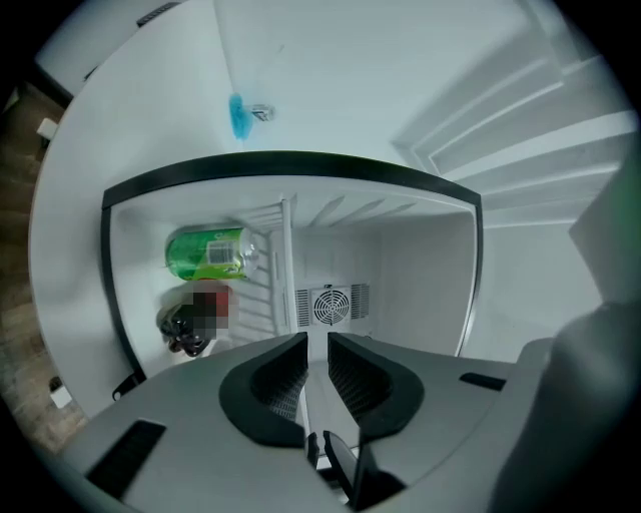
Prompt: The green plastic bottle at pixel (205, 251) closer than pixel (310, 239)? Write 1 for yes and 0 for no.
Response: 1

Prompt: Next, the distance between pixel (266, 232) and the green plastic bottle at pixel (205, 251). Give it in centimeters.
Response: 15.2 cm

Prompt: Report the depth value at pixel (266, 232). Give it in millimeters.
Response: 288 mm

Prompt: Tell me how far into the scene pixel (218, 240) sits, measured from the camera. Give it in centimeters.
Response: 14.8 cm

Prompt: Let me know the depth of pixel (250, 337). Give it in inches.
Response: 11.6 in

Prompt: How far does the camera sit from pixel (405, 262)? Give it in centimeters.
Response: 27.7 cm

